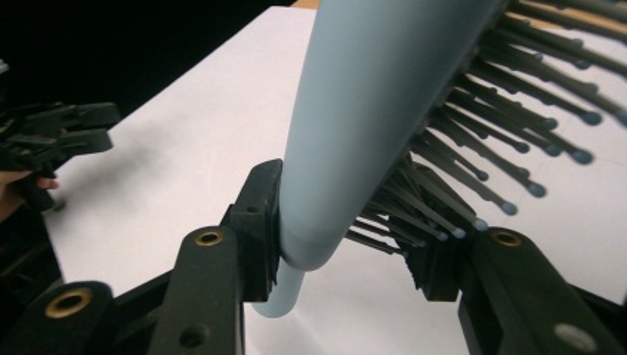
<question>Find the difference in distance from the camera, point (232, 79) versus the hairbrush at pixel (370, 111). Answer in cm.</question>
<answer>41.9cm</answer>
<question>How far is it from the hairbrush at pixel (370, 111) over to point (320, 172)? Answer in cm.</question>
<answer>1.7cm</answer>
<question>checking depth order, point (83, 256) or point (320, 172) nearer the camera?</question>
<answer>Point (320, 172)</answer>
